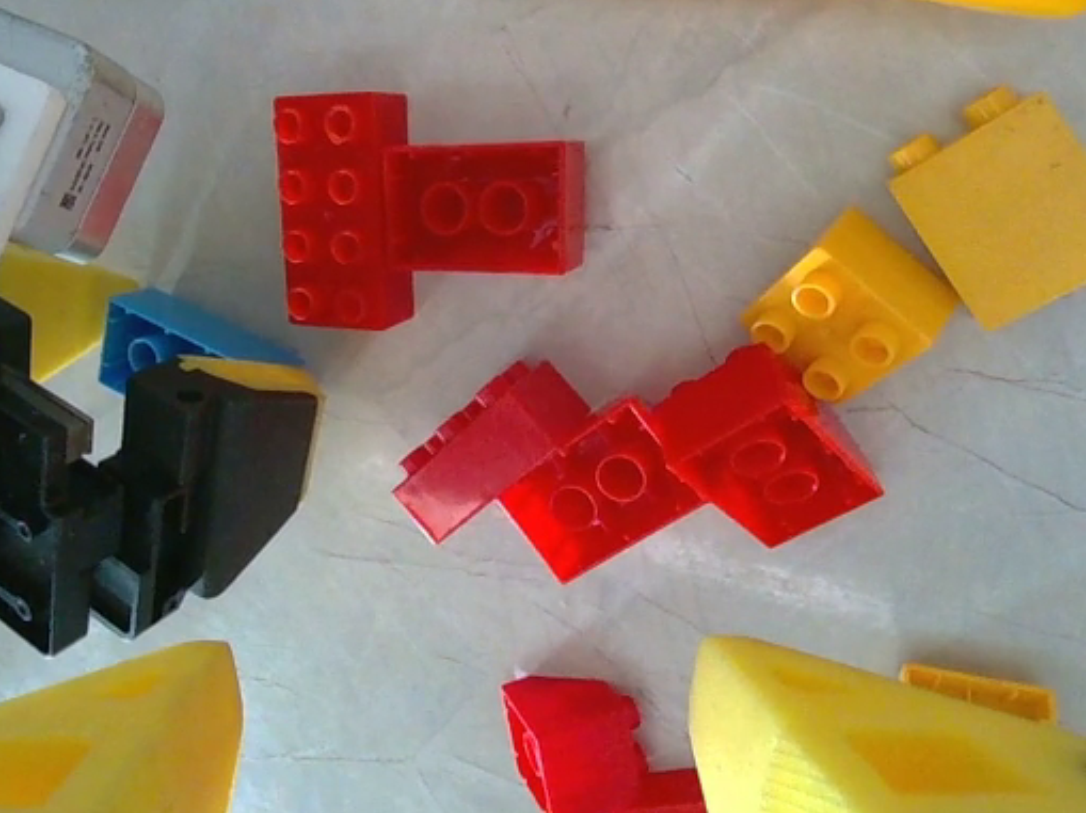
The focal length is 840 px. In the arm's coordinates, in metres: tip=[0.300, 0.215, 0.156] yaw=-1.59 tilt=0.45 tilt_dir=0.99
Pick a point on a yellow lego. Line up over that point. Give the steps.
Yellow lego: at (1010, 205)
Where the gripper would land: (651, 406)
Gap right in the image ≈ 0.070 m
Gap up in the image ≈ 0.048 m
Image right, in the arm's axes = (cos(yaw), sin(yaw)) = (cos(-1.59), sin(-1.59)) = (-0.019, -1.000)
Image up, in the arm's axes = (-sin(yaw), cos(yaw)) = (1.000, -0.019)
Move = gap right × image right + gap up × image up = 0.070 × (-0.019, -1.000) + 0.048 × (1.000, -0.019) = (0.047, -0.071) m
Goal = tip + move = (0.300, 0.215) + (0.047, -0.071) = (0.347, 0.144) m
Distance to move = √(0.047² + (-0.071)²) = 0.085 m
Already lined up (within 0.02 m)? 0.085 ≥ 0.02, so no
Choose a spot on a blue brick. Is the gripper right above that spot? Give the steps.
Blue brick: at (156, 327)
Where the gripper would land: (651, 406)
Gap right in the image ≈ -0.158 m
Gap up in the image ≈ 0.010 m
Image right, in the arm's axes = (cos(yaw), sin(yaw)) = (cos(-1.59), sin(-1.59)) = (-0.019, -1.000)
Image up, in the arm's axes = (-sin(yaw), cos(yaw)) = (1.000, -0.019)
Move = gap right × image right + gap up × image up = -0.158 × (-0.019, -1.000) + 0.010 × (1.000, -0.019) = (0.013, 0.158) m
Goal = tip + move = (0.300, 0.215) + (0.013, 0.158) = (0.313, 0.373) m
Distance to move = √(0.013² + 0.158²) = 0.159 m
Lined up (within 0.02 m)? 0.159 ≥ 0.02, so no
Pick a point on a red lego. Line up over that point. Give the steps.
Red lego: at (470, 205)
Where the gripper would land: (651, 406)
Gap right in the image ≈ -0.047 m
Gap up in the image ≈ 0.048 m
Image right, in the arm's axes = (cos(yaw), sin(yaw)) = (cos(-1.59), sin(-1.59)) = (-0.019, -1.000)
Image up, in the arm's axes = (-sin(yaw), cos(yaw)) = (1.000, -0.019)
Move = gap right × image right + gap up × image up = -0.047 × (-0.019, -1.000) + 0.048 × (1.000, -0.019) = (0.049, 0.046) m
Goal = tip + move = (0.300, 0.215) + (0.049, 0.046) = (0.349, 0.261) m
Distance to move = √(0.049² + 0.046²) = 0.067 m
Already lined up (within 0.02 m)? 0.067 ≥ 0.02, so no
